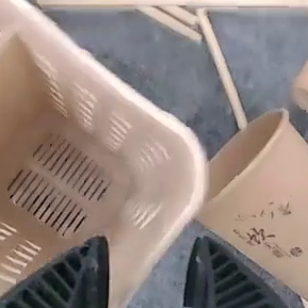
In the comparison between the spot at pixel 28,165 and the spot at pixel 300,268, the closer to the camera is the spot at pixel 300,268.
In the comparison between the spot at pixel 71,128 and the cup seen at 289,215, the closer to the camera is the cup seen at 289,215.
In the comparison between the spot at pixel 246,291 and the spot at pixel 231,135, the closer to the camera is the spot at pixel 246,291.
The spot at pixel 232,97 is at a depth of 11.4 inches.
Measured in 3D, the distance from the cup seen at 289,215 to the spot at pixel 246,291 is 4.8 inches.
In this image, the depth of the spot at pixel 103,145 is roughly 10.7 inches.
A string stretched from the spot at pixel 28,165 to the spot at pixel 71,128 would measure 1.3 inches.
Taking depth into account, the spot at pixel 103,145 and the spot at pixel 231,135 are 3.1 inches apart.
